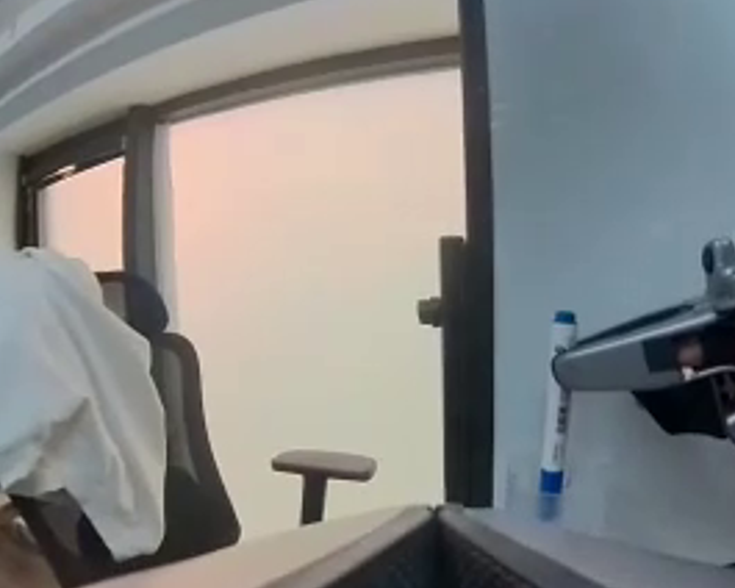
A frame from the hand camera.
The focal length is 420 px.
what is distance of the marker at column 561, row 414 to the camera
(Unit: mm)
roughly 243 millimeters

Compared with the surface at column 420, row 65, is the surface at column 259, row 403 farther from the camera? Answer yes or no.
yes

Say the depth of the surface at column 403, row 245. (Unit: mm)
roughly 1150 millimeters

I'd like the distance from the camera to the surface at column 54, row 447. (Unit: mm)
roughly 556 millimeters

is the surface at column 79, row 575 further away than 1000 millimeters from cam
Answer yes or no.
no

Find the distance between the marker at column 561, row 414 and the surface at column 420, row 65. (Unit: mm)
roughly 1093 millimeters

